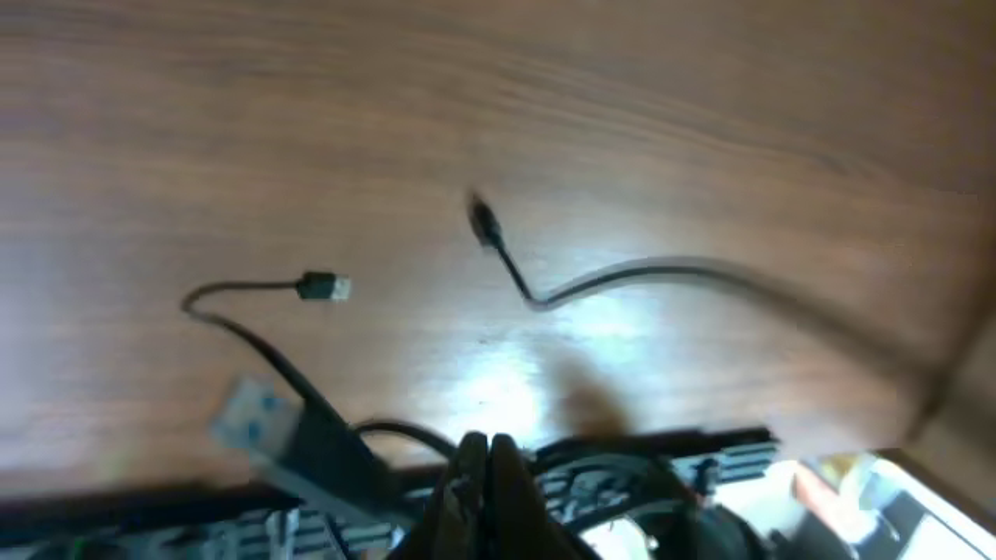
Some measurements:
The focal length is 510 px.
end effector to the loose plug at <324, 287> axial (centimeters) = 25
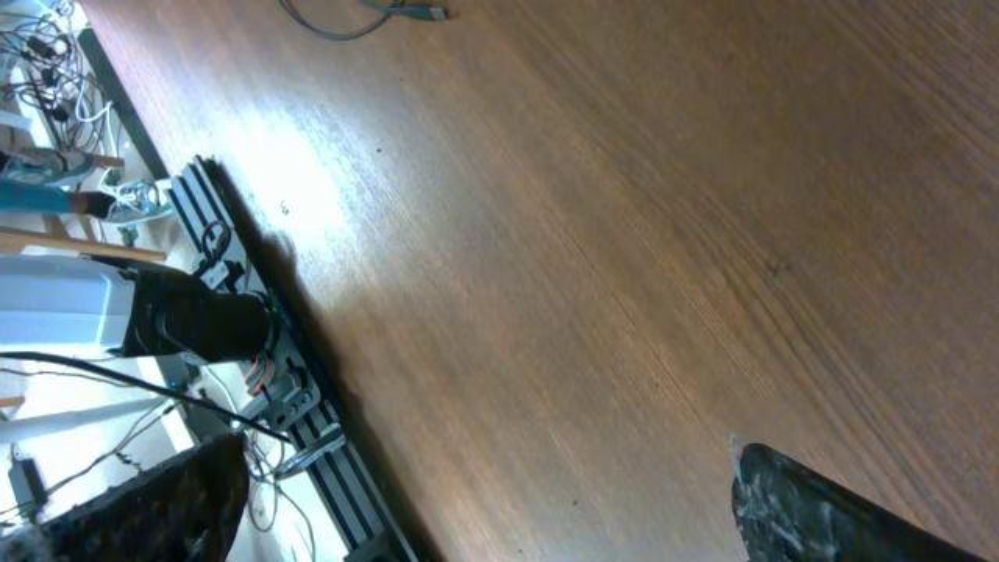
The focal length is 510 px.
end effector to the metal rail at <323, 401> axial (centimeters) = 30
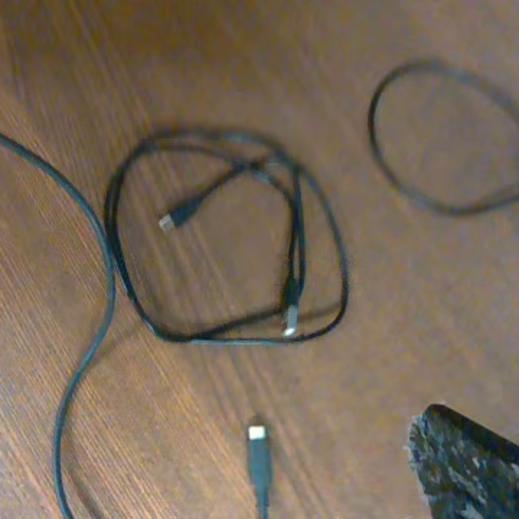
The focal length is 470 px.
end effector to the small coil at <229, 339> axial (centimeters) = 16
